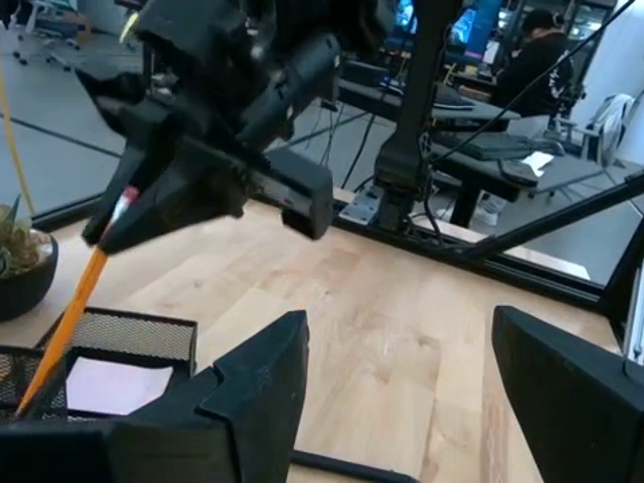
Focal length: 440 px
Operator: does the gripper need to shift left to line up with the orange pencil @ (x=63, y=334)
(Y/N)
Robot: Y
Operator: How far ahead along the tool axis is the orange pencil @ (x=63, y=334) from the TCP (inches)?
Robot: 4.5 inches
